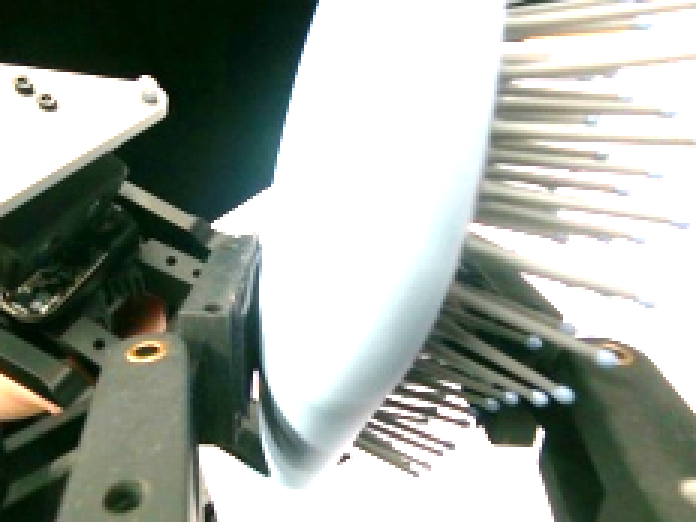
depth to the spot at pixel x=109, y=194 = 130 millimetres.
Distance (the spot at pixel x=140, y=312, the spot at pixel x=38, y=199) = 67 millimetres.
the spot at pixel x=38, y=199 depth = 116 millimetres.
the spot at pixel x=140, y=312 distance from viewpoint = 173 millimetres.
